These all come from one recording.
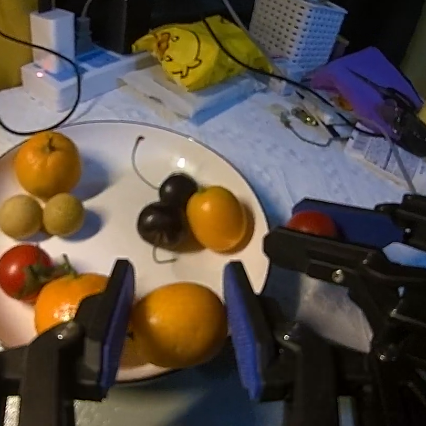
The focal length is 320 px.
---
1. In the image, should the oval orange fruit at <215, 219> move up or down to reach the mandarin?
Down.
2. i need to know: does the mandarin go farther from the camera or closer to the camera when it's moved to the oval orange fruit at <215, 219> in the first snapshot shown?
Farther.
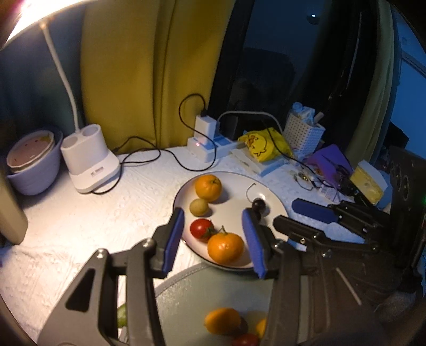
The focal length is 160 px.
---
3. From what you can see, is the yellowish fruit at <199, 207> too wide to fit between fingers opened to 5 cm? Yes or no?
No.
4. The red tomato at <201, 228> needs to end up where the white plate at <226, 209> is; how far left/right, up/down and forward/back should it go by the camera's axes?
Right: 3.6 cm, up: 0.9 cm, forward: 6.5 cm.
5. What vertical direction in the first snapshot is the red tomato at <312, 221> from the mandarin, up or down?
Up.
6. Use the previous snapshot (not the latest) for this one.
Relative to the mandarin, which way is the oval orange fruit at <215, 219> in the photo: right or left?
Right.
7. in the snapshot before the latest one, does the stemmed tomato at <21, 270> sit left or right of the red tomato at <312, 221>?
Left.
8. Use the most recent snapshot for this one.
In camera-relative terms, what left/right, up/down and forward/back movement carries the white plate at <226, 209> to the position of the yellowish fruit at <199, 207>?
Left: 4.2 cm, up: 1.1 cm, back: 3.0 cm.
